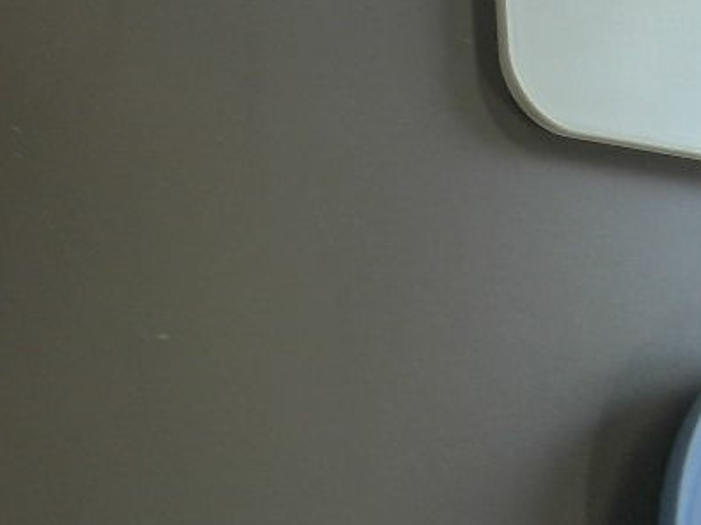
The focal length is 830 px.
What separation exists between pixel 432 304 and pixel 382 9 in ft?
0.433

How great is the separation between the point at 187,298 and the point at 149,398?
3.9cm

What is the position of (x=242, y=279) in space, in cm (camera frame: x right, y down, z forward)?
(-4.1, 0.6, 31.3)

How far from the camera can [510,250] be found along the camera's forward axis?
370 mm

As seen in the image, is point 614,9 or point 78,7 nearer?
point 78,7

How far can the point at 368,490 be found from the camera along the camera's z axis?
12.51 inches

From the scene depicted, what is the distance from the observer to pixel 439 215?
357mm

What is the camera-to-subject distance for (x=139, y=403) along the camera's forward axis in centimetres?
28.7

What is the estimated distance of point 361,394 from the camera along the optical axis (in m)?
0.324

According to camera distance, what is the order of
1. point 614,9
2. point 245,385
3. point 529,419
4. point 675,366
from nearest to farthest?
point 245,385
point 529,419
point 675,366
point 614,9

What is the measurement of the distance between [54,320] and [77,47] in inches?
4.01

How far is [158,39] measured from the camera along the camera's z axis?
0.318 m

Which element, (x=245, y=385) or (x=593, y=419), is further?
(x=593, y=419)

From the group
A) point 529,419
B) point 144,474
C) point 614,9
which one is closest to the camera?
point 144,474

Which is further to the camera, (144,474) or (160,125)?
(160,125)

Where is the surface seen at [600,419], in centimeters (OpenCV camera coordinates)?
(11.2, 7.1, 37.3)

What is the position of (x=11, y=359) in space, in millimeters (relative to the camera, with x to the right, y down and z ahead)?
(-113, 32, 272)

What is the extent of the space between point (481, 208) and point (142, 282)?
0.154 meters

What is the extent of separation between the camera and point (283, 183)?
329 millimetres

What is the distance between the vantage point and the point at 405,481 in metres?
0.325

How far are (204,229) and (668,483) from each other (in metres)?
0.225

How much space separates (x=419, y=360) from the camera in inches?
13.35

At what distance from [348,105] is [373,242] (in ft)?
0.194
